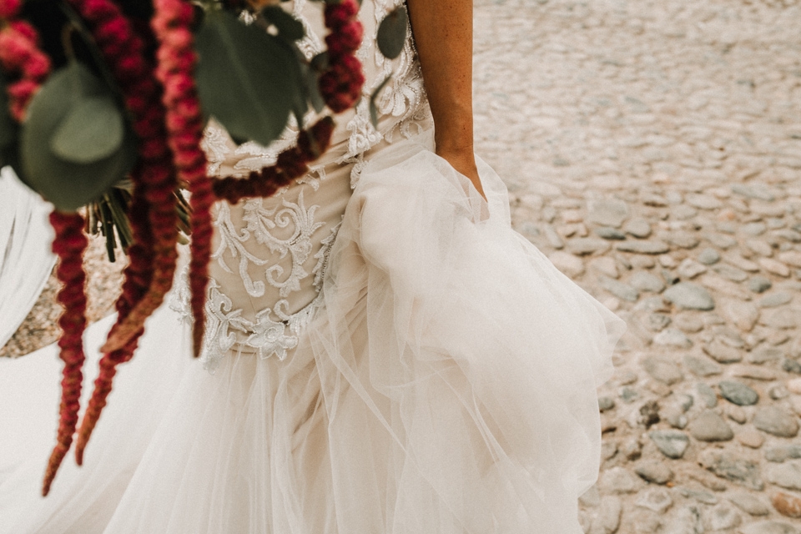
Tell me if the red amaranth tassel at pixel x=72, y=331 is nearer to the camera than 0.6 meters. True or false?

True.

Report the depth value at the gray stone at pixel x=732, y=468.

About 1.146 meters.

The eucalyptus leaf at pixel x=44, y=128: more than 0.21 meters from the lens or not? True or false?

True.

Please determine how far apart the gray stone at pixel x=732, y=468 and the red amaranth tassel at pixel x=72, y=331 are.

Just about 1.011 meters.

At what distance from the camera does the spot at x=490, y=274 appear?

I'd say 0.740 meters.

quick q: the spot at x=647, y=253 farther from cam than the spot at x=17, y=241? True or false?

True.

How far does the camera sit from the spot at x=343, y=312?

About 0.773 meters.

